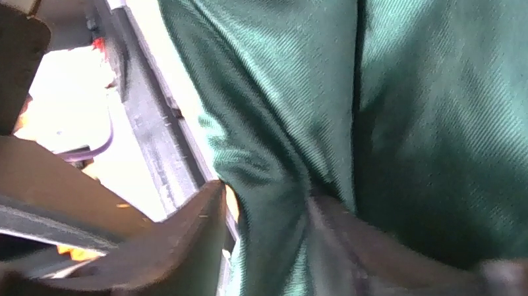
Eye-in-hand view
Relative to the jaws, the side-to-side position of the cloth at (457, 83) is 44 millimeters to the right.
